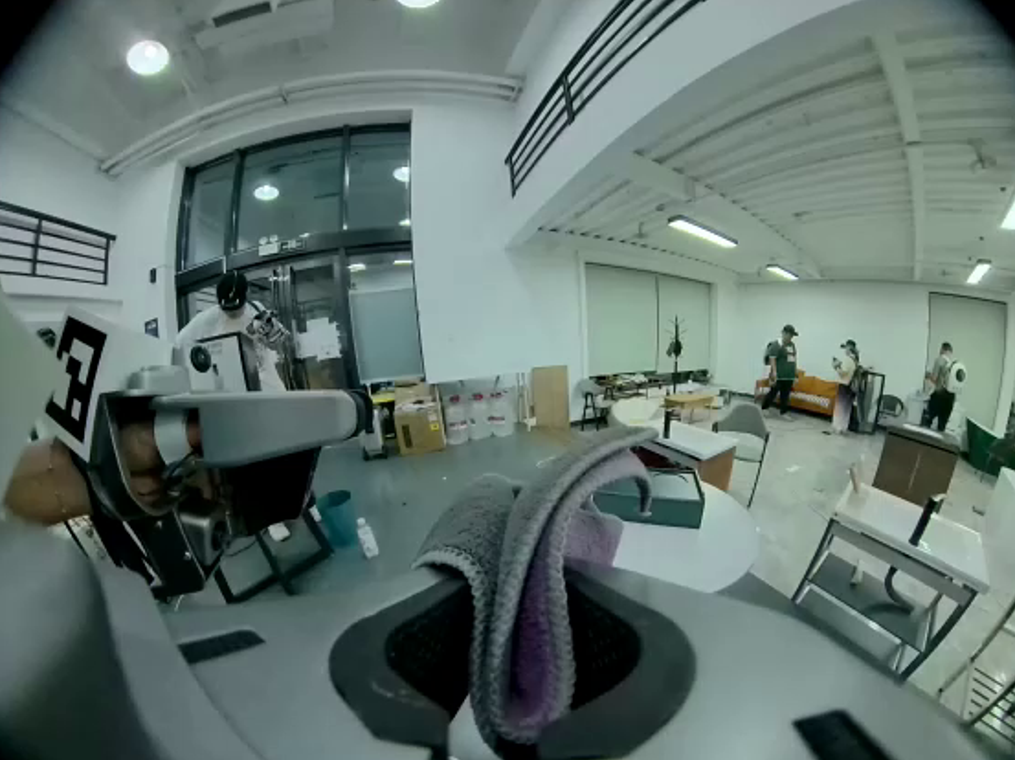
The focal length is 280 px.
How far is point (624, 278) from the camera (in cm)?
418.1
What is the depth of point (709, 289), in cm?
484.3
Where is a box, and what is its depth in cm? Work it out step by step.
Pixel: (415, 404)
Edges: (396, 422), (441, 414)
Apparent size = √((441 - 396)² + (422 - 414)²) = 46 px
Physical size ≈ 48.1 cm
Depth = focal length × physical size / apparent size = 280 × 48.1 / 46 = 292.8 cm
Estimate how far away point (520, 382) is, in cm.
352.5
